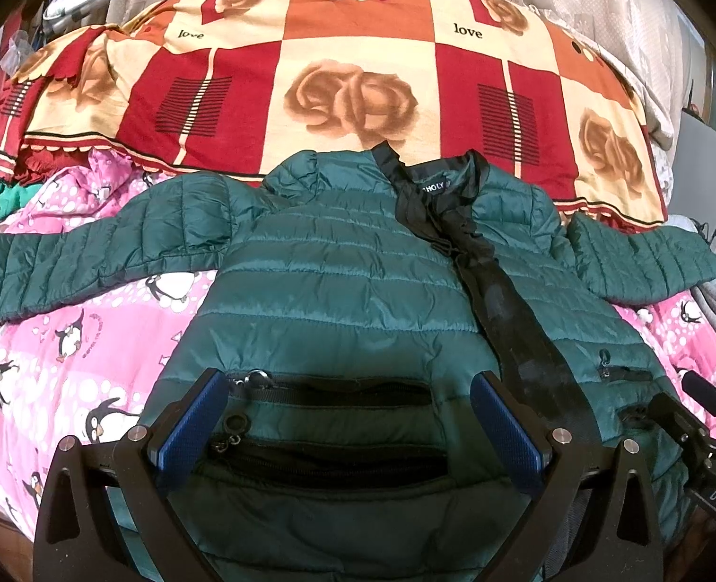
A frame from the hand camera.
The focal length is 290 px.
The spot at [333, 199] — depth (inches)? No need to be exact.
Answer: 14
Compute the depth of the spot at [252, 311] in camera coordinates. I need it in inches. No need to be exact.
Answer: 7
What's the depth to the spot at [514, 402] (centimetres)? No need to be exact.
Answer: 8
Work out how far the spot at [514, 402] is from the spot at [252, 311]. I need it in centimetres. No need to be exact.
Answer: 15
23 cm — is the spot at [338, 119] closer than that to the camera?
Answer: No
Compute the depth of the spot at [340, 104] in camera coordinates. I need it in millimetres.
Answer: 385
